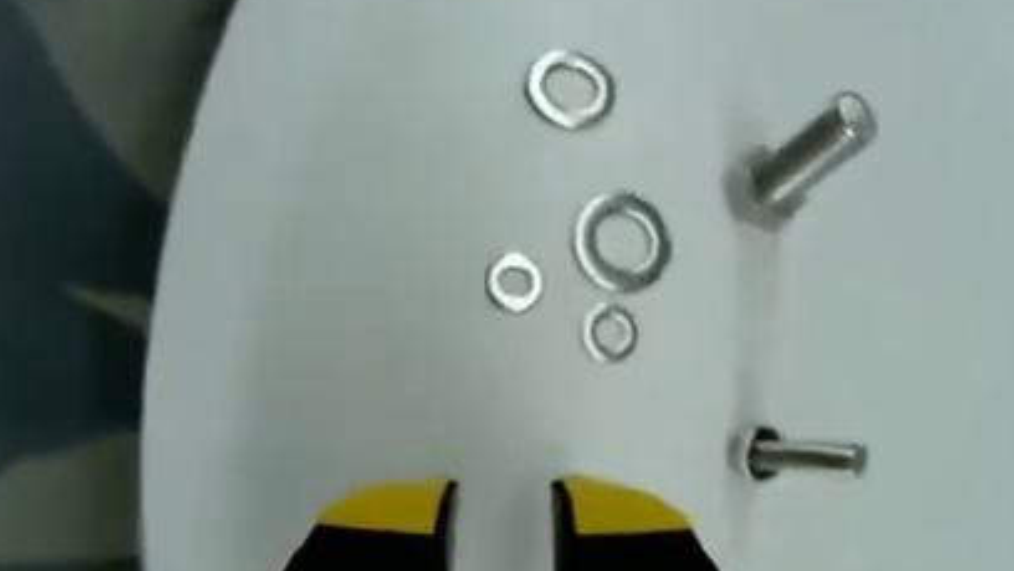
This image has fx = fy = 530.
[request] If this photo were mirrored horizontally, which would appear on the left, the small washer at (560, 60) or the silver bolt at (771, 184)?
[reply] The silver bolt
[request] If a scanner read this picture from top to bottom, which of the small washer at (560, 60) or the silver bolt at (771, 184) would get scanned first?
[reply] The small washer
[request] Working leftmost-first in the camera view, which should be grasped before the other, the small washer at (560, 60) or the silver bolt at (771, 184)?
[reply] The small washer
[request] After a quarter turn clockwise of the image, which of the silver bolt at (771, 184) or the small washer at (560, 60) lies closer to the right edge?
[reply] The small washer
